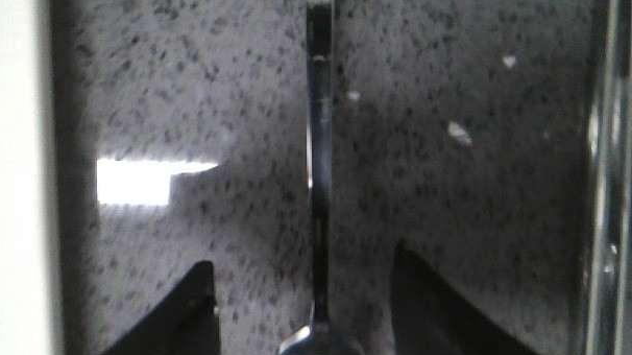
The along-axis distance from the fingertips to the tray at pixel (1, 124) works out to 4 centimetres.
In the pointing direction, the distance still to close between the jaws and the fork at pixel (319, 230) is 3 centimetres.
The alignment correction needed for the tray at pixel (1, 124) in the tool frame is 9 centimetres left and 3 centimetres up.
